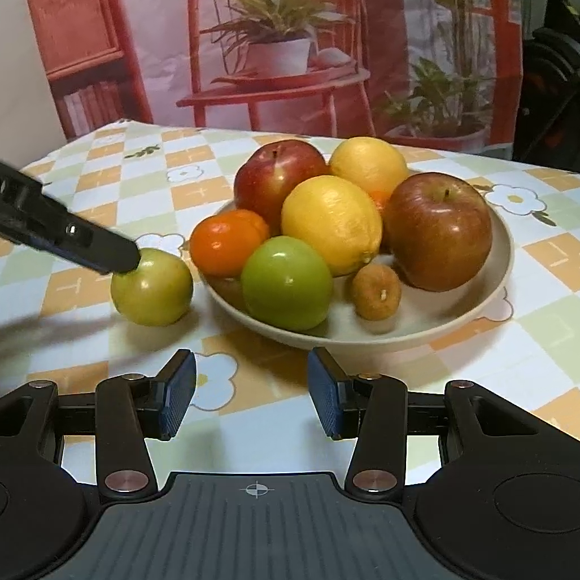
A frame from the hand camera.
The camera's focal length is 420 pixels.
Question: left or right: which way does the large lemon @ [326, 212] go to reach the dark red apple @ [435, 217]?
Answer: Right.

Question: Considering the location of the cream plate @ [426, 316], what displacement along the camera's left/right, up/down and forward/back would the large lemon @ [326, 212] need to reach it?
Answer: Right by 5.4 centimeters, down by 5.6 centimeters and back by 1.2 centimeters.

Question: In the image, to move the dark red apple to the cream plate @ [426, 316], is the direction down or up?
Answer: Down.

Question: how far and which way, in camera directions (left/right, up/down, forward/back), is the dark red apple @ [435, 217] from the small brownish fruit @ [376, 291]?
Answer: Right by 3.0 centimeters, up by 3.7 centimeters and back by 0.6 centimeters.

